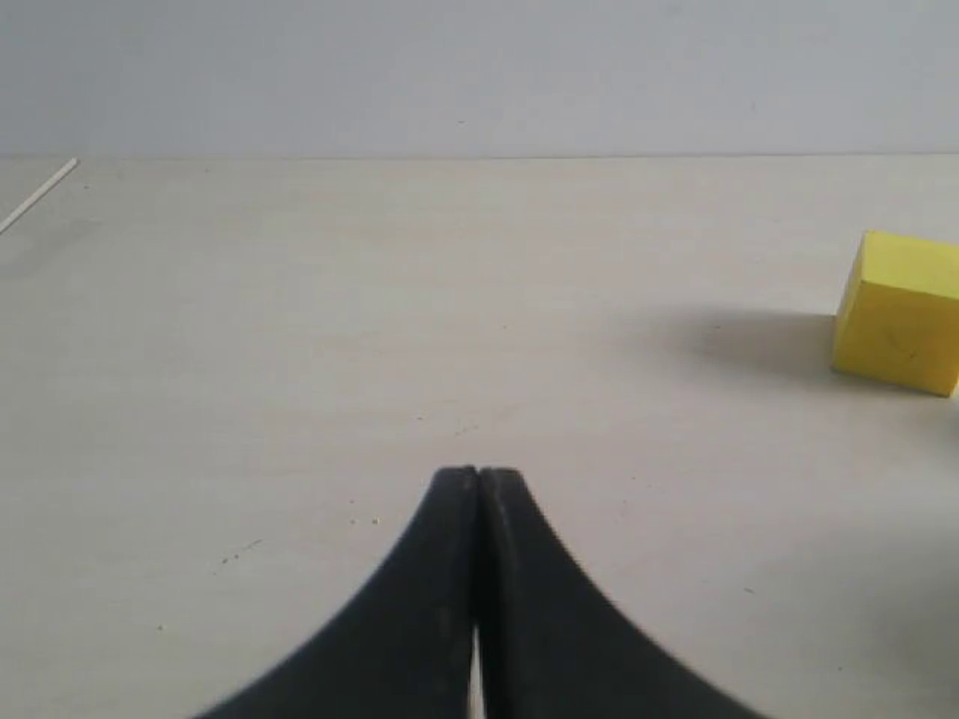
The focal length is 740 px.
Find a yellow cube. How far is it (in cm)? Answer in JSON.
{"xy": [899, 312], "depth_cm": 38.5}
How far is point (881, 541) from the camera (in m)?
0.323
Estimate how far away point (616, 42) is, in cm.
60.7
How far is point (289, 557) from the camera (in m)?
0.321
